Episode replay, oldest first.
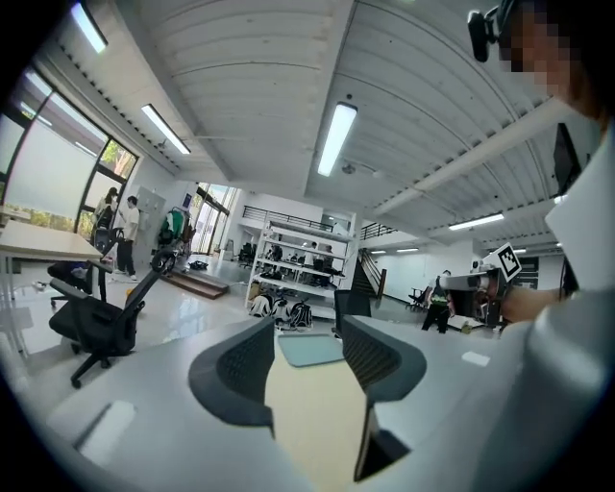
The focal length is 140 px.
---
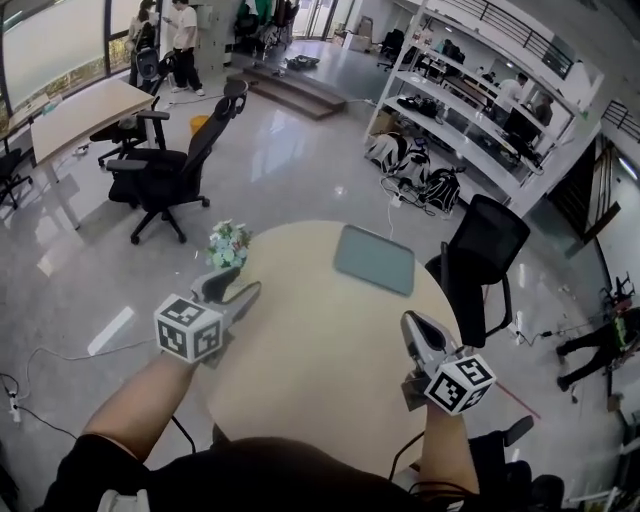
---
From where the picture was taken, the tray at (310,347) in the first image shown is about 64 cm away.
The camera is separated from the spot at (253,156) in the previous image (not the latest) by 244 cm.
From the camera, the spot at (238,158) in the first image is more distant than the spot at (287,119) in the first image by 102 cm.
